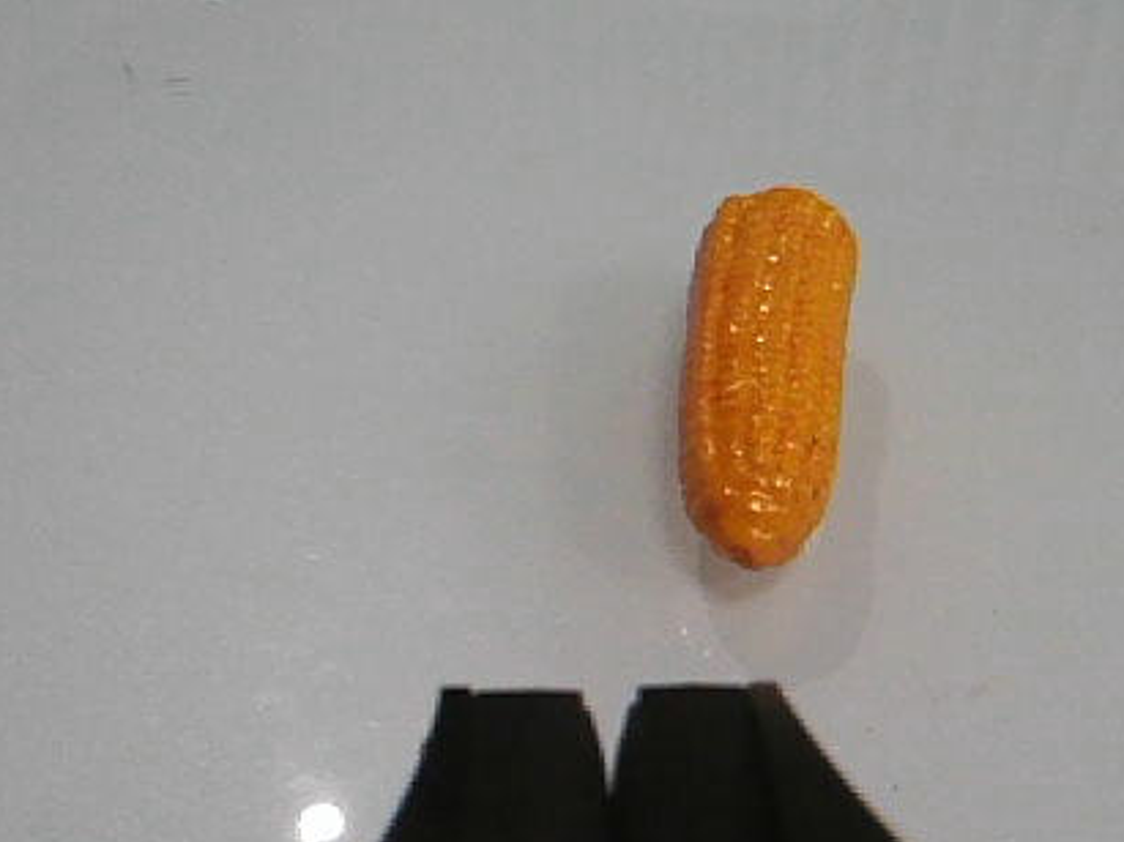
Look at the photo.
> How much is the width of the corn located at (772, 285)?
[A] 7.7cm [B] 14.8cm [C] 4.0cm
C
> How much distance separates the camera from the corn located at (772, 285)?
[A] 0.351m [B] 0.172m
A
